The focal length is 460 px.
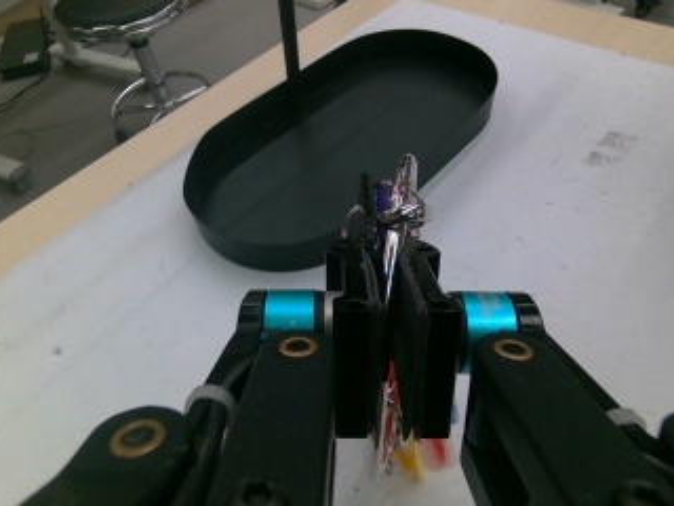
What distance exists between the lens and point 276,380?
0.06 meters

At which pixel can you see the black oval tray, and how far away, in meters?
(342, 148), 0.383 meters

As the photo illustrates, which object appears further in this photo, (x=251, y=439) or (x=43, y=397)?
(x=43, y=397)

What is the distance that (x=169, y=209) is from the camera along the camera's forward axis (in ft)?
1.17

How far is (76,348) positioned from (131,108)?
1316 millimetres

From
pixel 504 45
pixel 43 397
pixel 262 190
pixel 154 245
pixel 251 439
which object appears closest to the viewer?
pixel 251 439

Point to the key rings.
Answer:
(394, 205)

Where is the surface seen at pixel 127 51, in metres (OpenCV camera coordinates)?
(-0.839, -0.806, 1.816)

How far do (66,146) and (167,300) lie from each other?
148.8 cm

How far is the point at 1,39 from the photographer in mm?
2038

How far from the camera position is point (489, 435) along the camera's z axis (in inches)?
2.82

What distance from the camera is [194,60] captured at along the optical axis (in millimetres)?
1798

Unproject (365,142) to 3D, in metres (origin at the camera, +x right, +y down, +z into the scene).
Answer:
(0.024, -0.093, 0.386)

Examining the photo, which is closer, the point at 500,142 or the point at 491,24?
the point at 500,142

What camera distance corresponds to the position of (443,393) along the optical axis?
0.273ft

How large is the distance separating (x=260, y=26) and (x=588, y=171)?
74.88 inches

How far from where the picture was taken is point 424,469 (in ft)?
0.74

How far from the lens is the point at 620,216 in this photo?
31.6 cm

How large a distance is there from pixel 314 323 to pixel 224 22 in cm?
220.5
